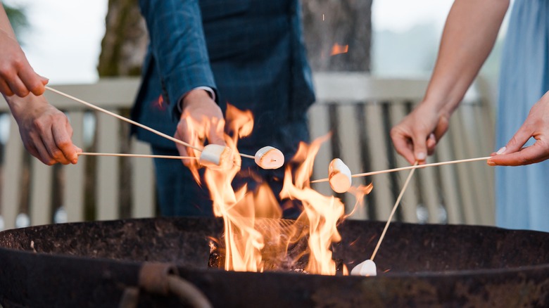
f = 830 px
how long is the white marshmallow at [339, 176] actually, not in the image -> Taking its longest dimension, the white marshmallow at [339, 176] measures about 4.0 centimetres.
How wide is the white marshmallow at [339, 176], so I know how far to open the claw? -> The width across the white marshmallow at [339, 176] works out to 2.5 centimetres.
Measure the roasting stick at [131, 121] to the white marshmallow at [339, 176], straight line. -> The distance separating the roasting stick at [131, 121] and the white marshmallow at [339, 176] is roughly 24.5 centimetres.
